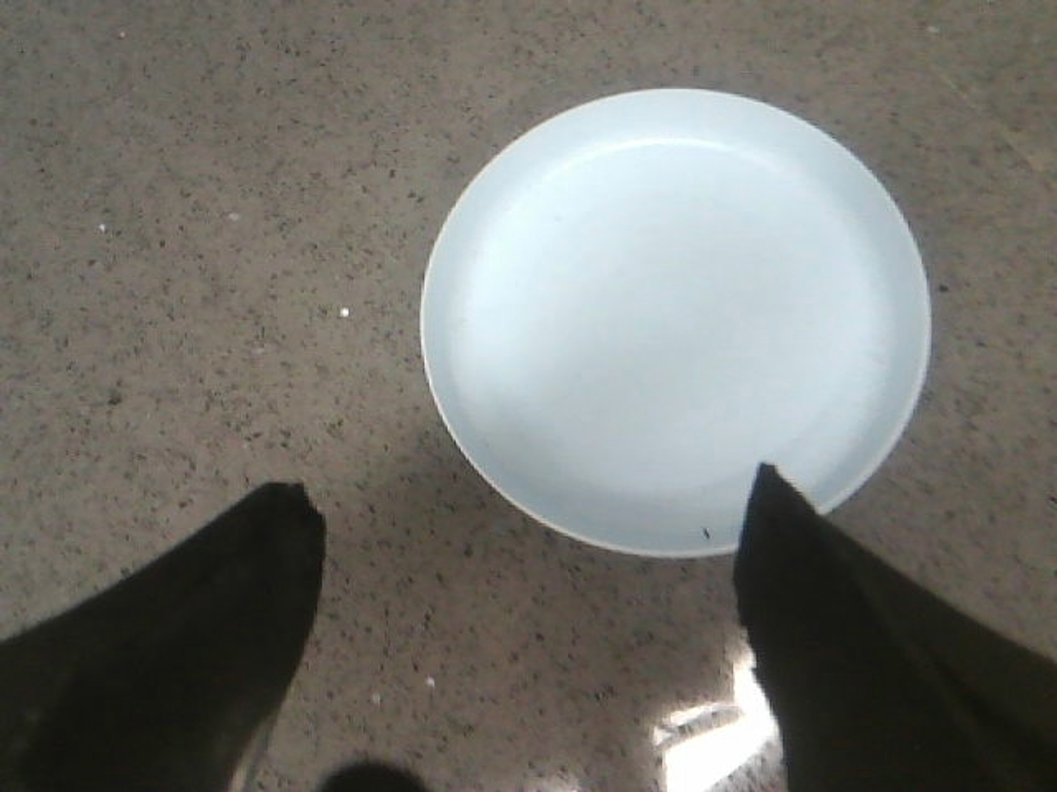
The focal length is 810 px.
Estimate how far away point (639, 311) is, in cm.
31.4
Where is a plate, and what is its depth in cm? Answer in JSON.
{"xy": [677, 292], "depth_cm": 31.4}
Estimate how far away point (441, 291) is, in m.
0.313
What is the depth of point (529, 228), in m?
0.326
